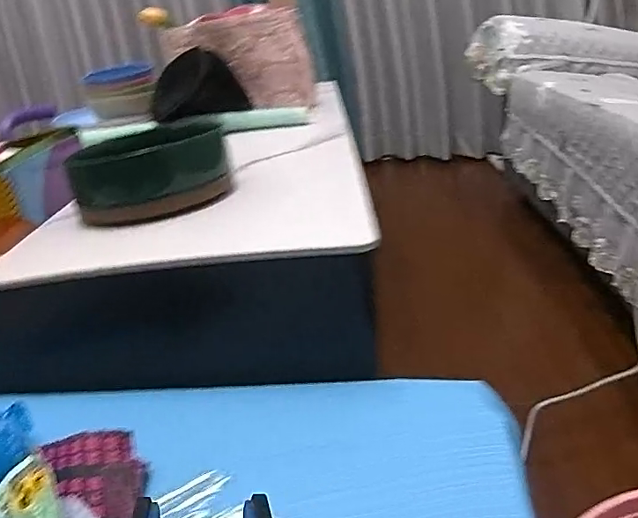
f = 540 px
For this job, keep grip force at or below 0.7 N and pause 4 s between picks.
[request] What's the extra depth of point (x=415, y=353) beyond point (x=401, y=430) in inches?
[reply] My estimate is 25.1 inches.
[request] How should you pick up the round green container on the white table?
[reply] Grip the rim gently, keep it level
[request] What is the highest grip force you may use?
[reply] 0.7 N
[request] Along the viewing direction, how far away is point (x=138, y=455) in inches?
[reply] The camera is 12.0 inches from point (x=138, y=455).
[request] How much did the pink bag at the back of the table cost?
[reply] I can't tell its price from a photo.
[request] Which one is closer to the lens, point (x=18, y=260) or point (x=489, y=81), in this image?
[reply] point (x=18, y=260)
[request] Between the low white table located at (x=289, y=230) and point (x=594, y=424), what's closest to the camera?
[reply] The low white table located at (x=289, y=230) is closest.
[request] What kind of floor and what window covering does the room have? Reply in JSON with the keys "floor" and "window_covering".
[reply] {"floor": "dark reddish-brown", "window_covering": "grey curtains"}
